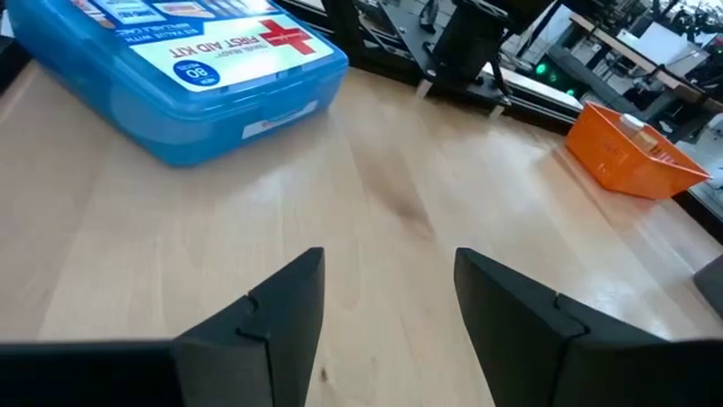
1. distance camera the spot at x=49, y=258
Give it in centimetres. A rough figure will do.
13 cm.
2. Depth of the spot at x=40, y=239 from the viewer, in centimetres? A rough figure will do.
14 cm.
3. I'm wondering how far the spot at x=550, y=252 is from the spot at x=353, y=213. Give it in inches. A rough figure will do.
7 in.
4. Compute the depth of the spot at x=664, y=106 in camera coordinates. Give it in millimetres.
2740 mm.
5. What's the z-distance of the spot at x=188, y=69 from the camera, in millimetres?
177 mm.
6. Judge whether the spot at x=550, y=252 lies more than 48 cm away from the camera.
No.
